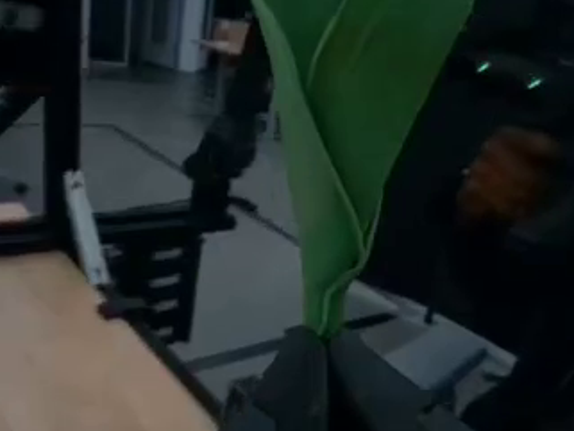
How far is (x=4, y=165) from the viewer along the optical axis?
3.455 m

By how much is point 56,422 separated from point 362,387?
45.3 cm

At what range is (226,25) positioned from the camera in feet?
18.839

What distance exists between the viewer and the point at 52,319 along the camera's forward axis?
599 millimetres

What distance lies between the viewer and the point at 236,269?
9.307ft

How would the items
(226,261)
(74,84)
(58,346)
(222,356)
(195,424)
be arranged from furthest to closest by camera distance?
1. (226,261)
2. (222,356)
3. (74,84)
4. (58,346)
5. (195,424)

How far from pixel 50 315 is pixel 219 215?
36.8cm

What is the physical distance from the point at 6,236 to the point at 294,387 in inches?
29.39

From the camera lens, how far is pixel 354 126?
0.092 metres

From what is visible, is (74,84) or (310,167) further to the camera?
(74,84)

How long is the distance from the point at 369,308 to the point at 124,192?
1.629 meters

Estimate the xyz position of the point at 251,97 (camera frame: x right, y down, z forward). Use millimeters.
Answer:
(-54, -173, 872)

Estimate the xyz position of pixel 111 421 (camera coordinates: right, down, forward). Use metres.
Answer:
(-0.148, 0.173, 0.472)

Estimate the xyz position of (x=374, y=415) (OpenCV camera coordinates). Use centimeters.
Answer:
(1.1, 2.5, 7.0)

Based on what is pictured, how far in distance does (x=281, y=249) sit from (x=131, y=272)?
234.6 centimetres

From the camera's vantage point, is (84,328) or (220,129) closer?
(84,328)

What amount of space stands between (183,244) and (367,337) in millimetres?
1661

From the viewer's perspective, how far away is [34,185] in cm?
331.2

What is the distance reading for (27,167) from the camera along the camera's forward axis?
137.69 inches

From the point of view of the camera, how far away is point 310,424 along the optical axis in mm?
67

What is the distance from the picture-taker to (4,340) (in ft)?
1.809

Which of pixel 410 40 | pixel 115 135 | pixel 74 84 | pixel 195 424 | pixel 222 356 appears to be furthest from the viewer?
pixel 115 135

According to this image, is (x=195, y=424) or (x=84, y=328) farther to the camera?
(x=84, y=328)
